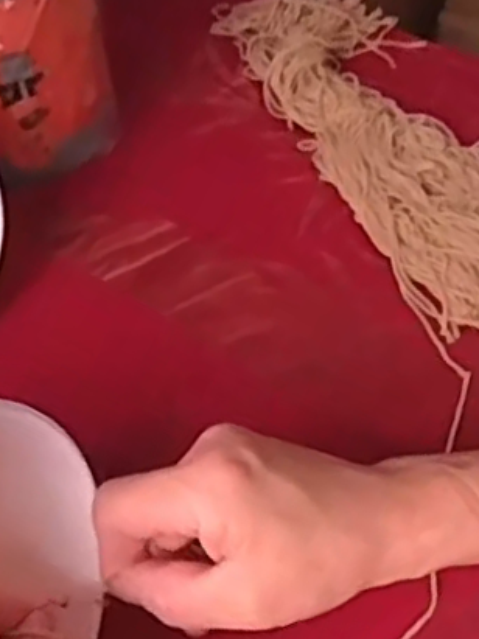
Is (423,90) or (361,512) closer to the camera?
(361,512)

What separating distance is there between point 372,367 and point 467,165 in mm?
163

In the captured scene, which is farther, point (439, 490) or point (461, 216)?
point (461, 216)

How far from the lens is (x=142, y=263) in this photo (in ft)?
1.757

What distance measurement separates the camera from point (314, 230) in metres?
0.552

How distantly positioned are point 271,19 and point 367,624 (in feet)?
1.620

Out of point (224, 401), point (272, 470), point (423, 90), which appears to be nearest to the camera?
point (272, 470)

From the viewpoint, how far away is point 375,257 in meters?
0.525

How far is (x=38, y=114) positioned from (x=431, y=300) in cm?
26.7

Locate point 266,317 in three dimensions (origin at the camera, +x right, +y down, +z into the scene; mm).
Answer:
(16, 0, 495)

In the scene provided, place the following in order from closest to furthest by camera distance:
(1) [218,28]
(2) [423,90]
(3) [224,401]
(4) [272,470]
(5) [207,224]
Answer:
(4) [272,470] < (3) [224,401] < (5) [207,224] < (2) [423,90] < (1) [218,28]

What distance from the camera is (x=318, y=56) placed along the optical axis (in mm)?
635

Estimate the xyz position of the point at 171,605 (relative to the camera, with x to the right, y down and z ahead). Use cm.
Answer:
(-2.4, 10.4, 32.1)

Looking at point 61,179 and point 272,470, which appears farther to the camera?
point 61,179

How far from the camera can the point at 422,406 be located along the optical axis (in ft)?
1.439

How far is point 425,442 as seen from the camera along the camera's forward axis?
42.4 centimetres

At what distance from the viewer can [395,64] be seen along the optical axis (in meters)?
0.681

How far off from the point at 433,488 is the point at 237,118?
0.376 meters

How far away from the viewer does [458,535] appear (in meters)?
0.328

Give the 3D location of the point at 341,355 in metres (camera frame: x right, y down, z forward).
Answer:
(0.055, 0.019, 0.473)

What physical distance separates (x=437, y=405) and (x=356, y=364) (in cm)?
5.1

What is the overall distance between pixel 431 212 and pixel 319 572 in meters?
0.260

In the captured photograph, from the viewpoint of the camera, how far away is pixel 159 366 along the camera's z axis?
47.6cm
